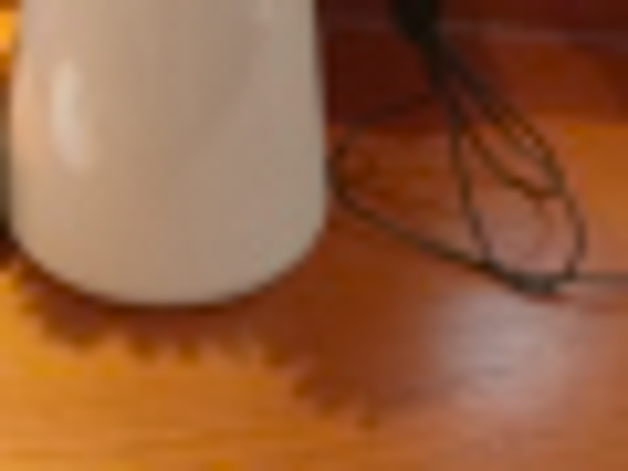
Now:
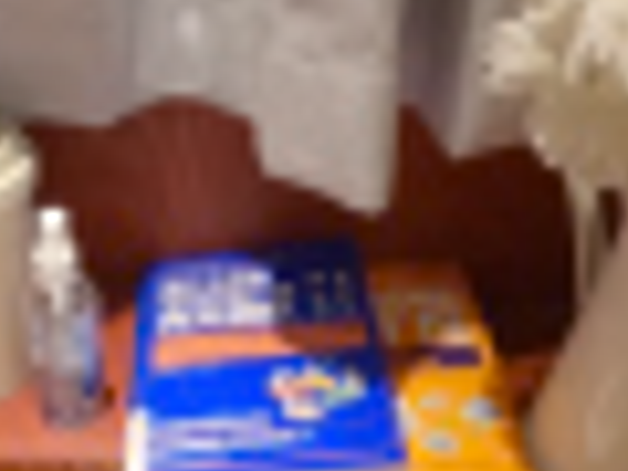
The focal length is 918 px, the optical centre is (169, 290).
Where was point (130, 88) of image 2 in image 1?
out of view
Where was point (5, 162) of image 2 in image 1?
out of view
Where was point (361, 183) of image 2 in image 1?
out of view
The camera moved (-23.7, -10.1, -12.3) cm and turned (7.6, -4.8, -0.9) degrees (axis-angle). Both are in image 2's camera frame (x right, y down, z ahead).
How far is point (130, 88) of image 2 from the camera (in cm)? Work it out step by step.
In image 1: out of view, so can't triangulate
Depth ≈ 52.6 cm
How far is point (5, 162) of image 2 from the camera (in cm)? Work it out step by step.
In image 1: out of view, so can't triangulate
Depth ≈ 47.6 cm
